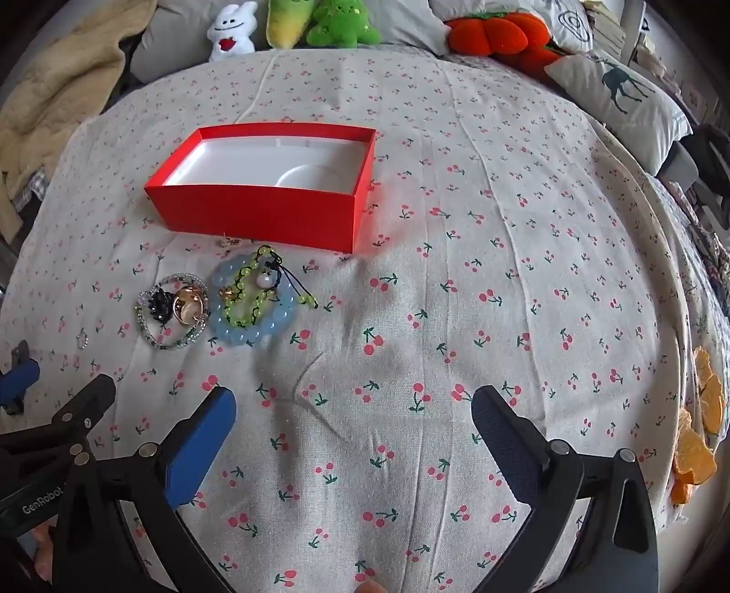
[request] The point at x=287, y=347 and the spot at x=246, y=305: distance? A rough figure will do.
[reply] 46 mm
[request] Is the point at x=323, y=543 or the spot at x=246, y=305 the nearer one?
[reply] The point at x=323, y=543
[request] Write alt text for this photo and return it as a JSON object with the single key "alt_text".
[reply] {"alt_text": "A gripper's two jaws over a cherry-print bedspread with beaded bracelets, an open red box, and plush toys and pillows at the far end."}
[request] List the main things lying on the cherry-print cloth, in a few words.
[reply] Red box, beaded bracelets, other small jewelry, plush toys, pillows
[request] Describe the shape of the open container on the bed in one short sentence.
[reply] It is a shallow rectangular box with an open top.
